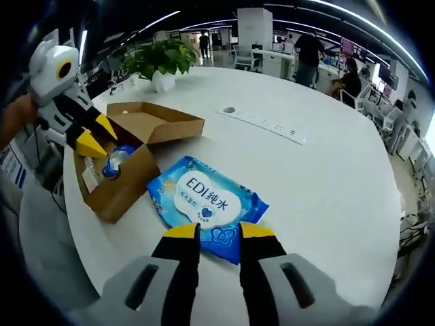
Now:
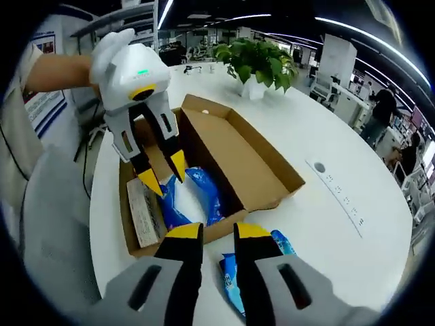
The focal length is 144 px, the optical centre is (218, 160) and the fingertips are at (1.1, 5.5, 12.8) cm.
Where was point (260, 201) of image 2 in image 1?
[163, 139]
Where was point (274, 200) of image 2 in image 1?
[178, 137]
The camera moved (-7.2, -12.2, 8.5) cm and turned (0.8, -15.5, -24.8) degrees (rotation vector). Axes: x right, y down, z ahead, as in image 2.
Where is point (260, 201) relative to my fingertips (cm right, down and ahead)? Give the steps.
In image 1: (163, 139)
Lens distortion: too large to triangulate
Depth by eye ≈ 19.1 cm
Right of the camera ≈ 6.0 cm
Down from the camera ≈ 5.8 cm
From the fingertips = (right, down, depth) - fingertips = (6.0, 5.8, 19.1) - (1.1, 5.5, 12.8) = (4.9, 0.3, 6.3) cm
Would closing now pinch that exact spot? no
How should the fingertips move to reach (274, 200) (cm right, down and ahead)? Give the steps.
In image 1: (178, 137)
Lens distortion: too large to triangulate
Depth by eye ≈ 21.0 cm
Right of the camera ≈ 9.0 cm
Down from the camera ≈ 6.4 cm
From the fingertips = (right, down, depth) - fingertips = (9.0, 6.4, 21.0) - (1.1, 5.5, 12.8) = (7.9, 0.9, 8.2) cm
Would closing now pinch that exact spot? no
